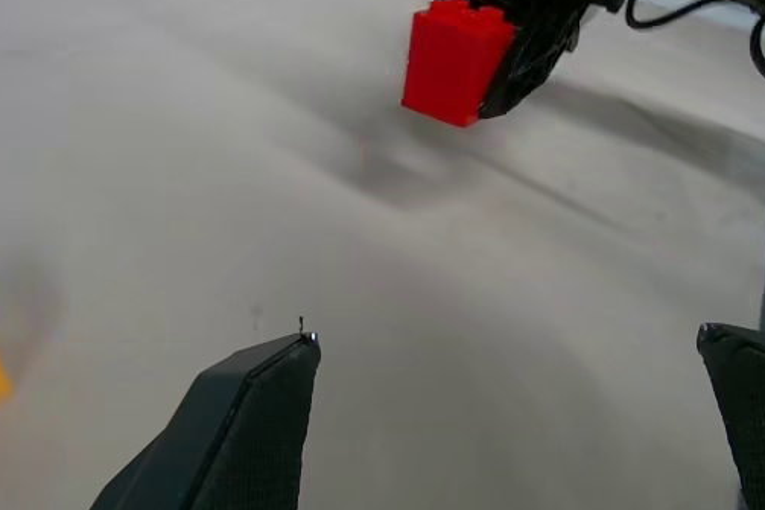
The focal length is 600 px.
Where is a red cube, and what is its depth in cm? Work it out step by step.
Location: (457, 61)
Edges: (429, 116), (471, 7)
Span in pixels = sqrt((471 - 429)^2 + (116 - 7)^2) = 117 px
Real span ≈ 4.6 cm
Distance from the camera = focal length * real span / span in pixels = 600 * 4.6 / 117 = 23.6 cm
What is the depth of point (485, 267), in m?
0.262
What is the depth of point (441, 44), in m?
0.241
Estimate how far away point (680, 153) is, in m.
0.384
